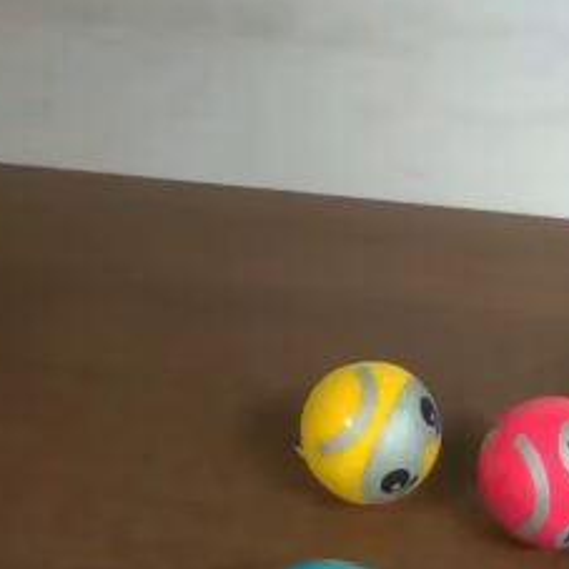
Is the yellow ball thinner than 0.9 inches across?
No.
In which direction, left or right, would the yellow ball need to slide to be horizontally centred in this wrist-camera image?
left
